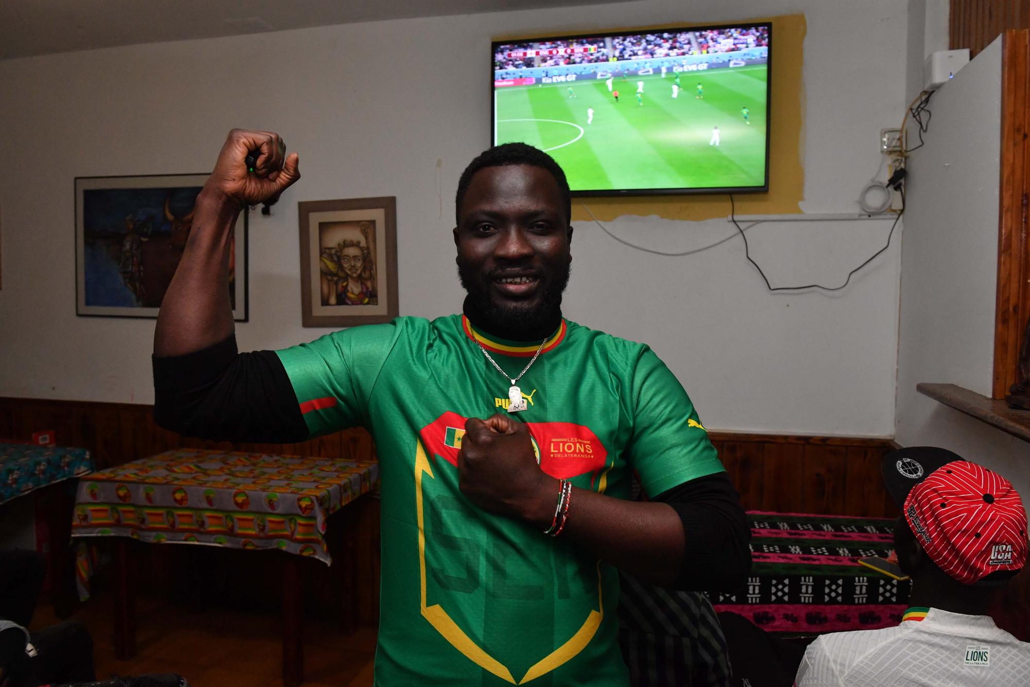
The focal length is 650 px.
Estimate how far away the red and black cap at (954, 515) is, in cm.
117.7
